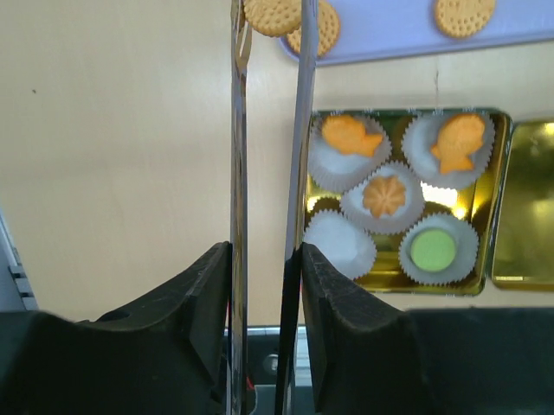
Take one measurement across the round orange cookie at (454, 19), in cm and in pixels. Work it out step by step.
Actual size ≈ 4.3 cm
Endpoints: (435, 19), (489, 19)
Apparent size = 489 − 435 = 54 px
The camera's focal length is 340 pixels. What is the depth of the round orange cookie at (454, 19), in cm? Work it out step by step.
Depth = focal length × actual size ÷ apparent size = 340 × 4.3 ÷ 54 = 27.1 cm
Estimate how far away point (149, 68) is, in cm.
34.0
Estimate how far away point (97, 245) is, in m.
0.41
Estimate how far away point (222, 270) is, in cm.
12.4
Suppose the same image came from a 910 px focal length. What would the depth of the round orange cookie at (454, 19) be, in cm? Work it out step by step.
Depth = focal length × actual size ÷ apparent size = 910 × 4.3 ÷ 54 = 72.5 cm
